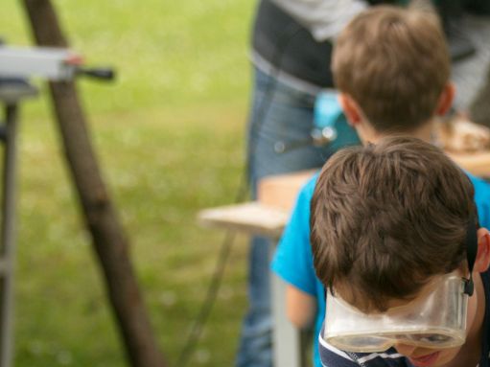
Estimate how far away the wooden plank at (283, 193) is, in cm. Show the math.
Endpoints: (258, 183), (314, 175)
True size ~ 17.1 cm
Size in pixels = sqrt((314 - 258)**2 + (183 - 175)**2) = 57 px
Focal length ~ 3040 px
Distance from the camera = focal length * true size / size in pixels = 3040 * 17.1 / 57 = 912.0 cm
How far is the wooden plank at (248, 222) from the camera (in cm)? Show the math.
Endpoints: (200, 211), (283, 228)
True size ~ 25.1 cm
Size in pixels = sqrt((283 - 200)**2 + (228 - 211)**2) = 85 px
Distance from the camera = focal length * true size / size in pixels = 3040 * 25.1 / 85 = 897.7 cm
